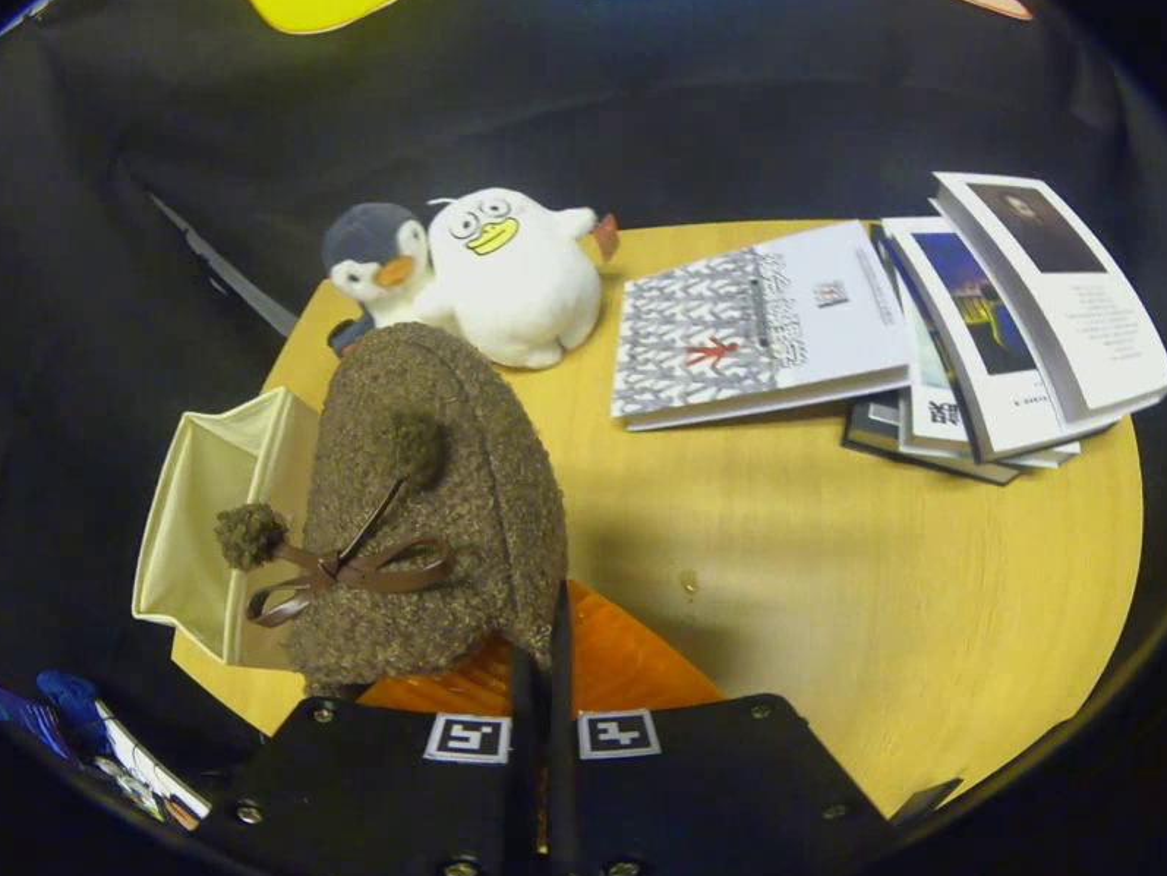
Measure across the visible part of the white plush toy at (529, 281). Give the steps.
True span ≈ 16.3 cm
Endpoints: (432, 262), (599, 296)
Span in pixels = sqrt((599 - 432)^2 + (296 - 262)^2) = 170 px
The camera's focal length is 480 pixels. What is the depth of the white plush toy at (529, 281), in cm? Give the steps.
Depth = focal length * true span / span in pixels = 480 * 16.3 / 170 = 46.0 cm
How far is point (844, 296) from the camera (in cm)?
31.7
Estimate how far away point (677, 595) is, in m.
0.332
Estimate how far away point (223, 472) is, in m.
0.458
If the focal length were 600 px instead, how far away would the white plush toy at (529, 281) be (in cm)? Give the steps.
Depth = focal length * true span / span in pixels = 600 * 16.3 / 170 = 57.5 cm
